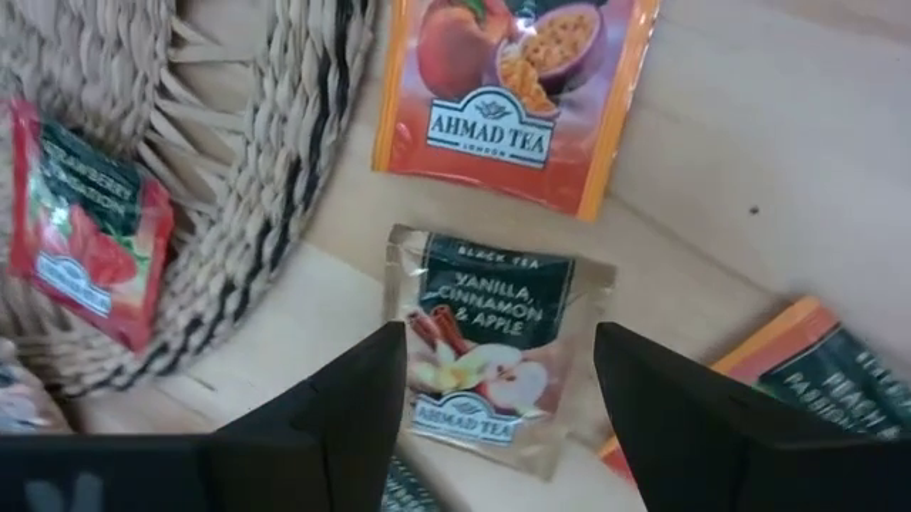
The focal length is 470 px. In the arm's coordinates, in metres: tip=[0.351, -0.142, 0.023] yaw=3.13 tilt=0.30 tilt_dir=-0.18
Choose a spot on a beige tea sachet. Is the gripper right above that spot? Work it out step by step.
Beige tea sachet: at (490, 349)
Spot straight below the gripper: (523, 294)
Offset right in the image ≈ -0.009 m
Offset up in the image ≈ -0.018 m
Image right, in the arm's axes = (cos(yaw), sin(yaw)) = (cos(3.13), sin(3.13)) = (-1.000, 0.012)
Image up, in the arm's axes = (-sin(yaw), cos(yaw)) = (-0.012, -1.000)
Move = offset right · image right + offset up · image up = -0.009 · (-1.000, 0.012) + (-0.018) · (-0.012, -1.000) = (0.009, 0.018) m
New position = tip + move = (0.351, -0.142) + (0.009, 0.018) = (0.360, -0.124) m
Distance to move = √(0.009² + 0.018²) = 0.02012 m
Lined up (within 0.02 m)? 0.02012 ≥ 0.02, so no
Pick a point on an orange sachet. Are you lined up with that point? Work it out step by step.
Orange sachet: at (514, 86)
Spot straight below the gripper: (523, 294)
Offset right in the image ≈ -0.005 m
Offset up in the image ≈ 0.057 m
Image right, in the arm's axes = (cos(yaw), sin(yaw)) = (cos(3.13), sin(3.13)) = (-1.000, 0.012)
Image up, in the arm's axes = (-sin(yaw), cos(yaw)) = (-0.012, -1.000)
Move = offset right · image right + offset up · image up = -0.005 · (-1.000, 0.012) + 0.057 · (-0.012, -1.000) = (0.004, -0.057) m
New position = tip + move = (0.351, -0.142) + (0.004, -0.057) = (0.355, -0.199) m
Distance to move = √(0.004² + (-0.057)²) = 0.057 m
Lined up (within 0.02 m)? 0.057 ≥ 0.02, so no
